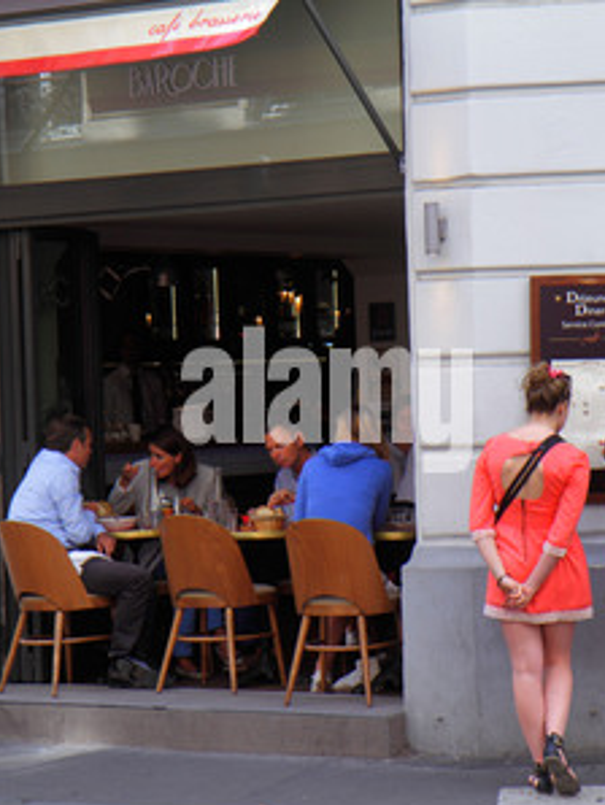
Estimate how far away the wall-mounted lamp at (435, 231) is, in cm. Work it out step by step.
Edge pixels: (435, 201), (436, 255)
Real size ≈ 25.1 cm
Size in the image = √((436 - 435)² + (255 - 201)²) = 54 px
Focal length ≈ 1630 px
Distance from the camera = focal length × real size / size in the image = 1630 × 25.1 / 54 = 757.6 cm
